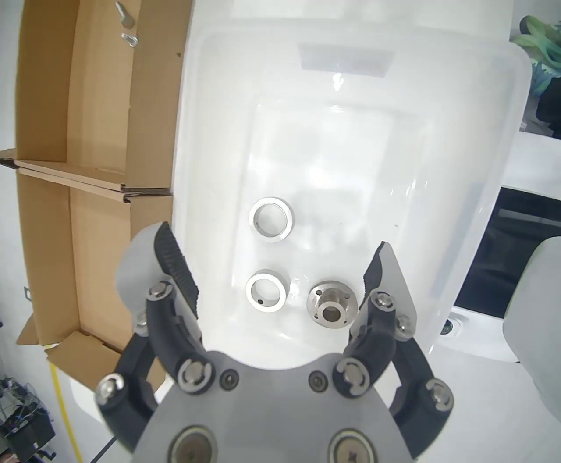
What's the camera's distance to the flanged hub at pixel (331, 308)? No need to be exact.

0.22 m

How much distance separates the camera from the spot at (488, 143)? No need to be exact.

0.17 m

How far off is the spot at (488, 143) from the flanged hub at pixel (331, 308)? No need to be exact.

0.21 m

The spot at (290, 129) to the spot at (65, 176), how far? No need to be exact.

0.26 m

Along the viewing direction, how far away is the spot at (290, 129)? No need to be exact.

0.22 m

